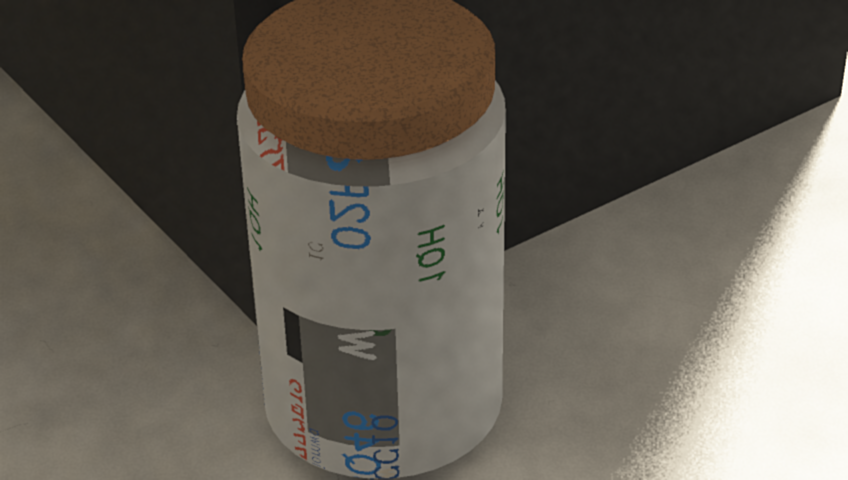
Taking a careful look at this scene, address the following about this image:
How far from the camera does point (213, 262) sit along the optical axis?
1.989 ft

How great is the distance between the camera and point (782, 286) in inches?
24.04

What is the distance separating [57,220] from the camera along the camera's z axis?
647mm

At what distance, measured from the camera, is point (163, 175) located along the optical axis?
2.017 feet

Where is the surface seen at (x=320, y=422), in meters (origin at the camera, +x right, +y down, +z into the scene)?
(-0.030, 0.052, 0.527)

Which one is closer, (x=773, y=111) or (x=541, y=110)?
(x=541, y=110)

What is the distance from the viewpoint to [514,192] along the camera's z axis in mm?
616

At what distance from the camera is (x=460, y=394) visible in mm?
526

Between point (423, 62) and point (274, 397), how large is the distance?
11.8 centimetres

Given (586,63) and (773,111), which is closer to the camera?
(586,63)

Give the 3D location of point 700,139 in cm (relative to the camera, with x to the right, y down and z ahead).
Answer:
(9.9, -3.6, 66.2)

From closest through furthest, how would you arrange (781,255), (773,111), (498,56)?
(498,56) < (781,255) < (773,111)

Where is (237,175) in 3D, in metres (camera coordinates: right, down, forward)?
(-0.057, -0.020, 0.561)

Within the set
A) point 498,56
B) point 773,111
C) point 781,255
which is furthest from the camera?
point 773,111

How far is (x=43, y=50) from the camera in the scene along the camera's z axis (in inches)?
26.38

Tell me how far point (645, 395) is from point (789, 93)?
0.16 metres

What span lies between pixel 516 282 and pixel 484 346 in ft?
0.30

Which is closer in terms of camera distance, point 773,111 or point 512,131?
point 512,131

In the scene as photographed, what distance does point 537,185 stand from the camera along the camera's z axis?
0.62 meters

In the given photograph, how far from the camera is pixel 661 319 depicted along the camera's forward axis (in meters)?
0.60

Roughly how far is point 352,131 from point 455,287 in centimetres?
6.1

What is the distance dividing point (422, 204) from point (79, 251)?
0.20 metres

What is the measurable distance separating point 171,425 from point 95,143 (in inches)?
5.49
